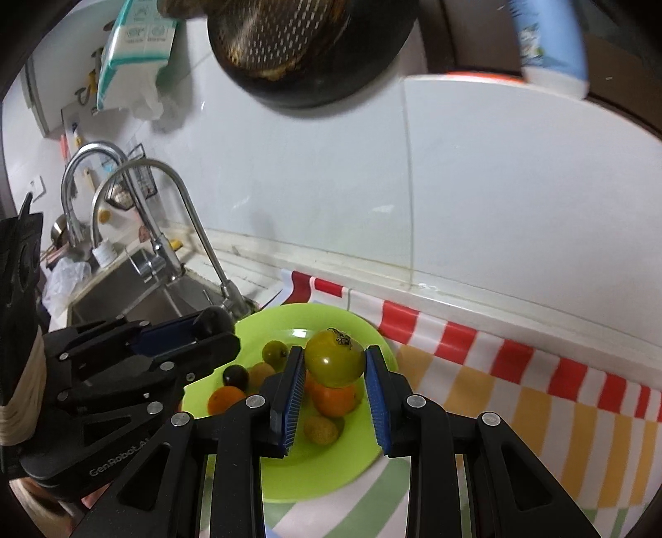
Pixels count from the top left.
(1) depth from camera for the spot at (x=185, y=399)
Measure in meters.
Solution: 0.215 m
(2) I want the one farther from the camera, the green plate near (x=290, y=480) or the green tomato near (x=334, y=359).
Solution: the green plate
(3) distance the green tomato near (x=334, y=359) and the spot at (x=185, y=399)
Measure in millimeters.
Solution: 211 mm
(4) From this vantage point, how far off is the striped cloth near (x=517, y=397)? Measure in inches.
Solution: 7.0 in
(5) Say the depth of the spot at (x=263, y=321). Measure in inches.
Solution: 11.6 in
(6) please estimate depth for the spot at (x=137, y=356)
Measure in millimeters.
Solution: 118 mm
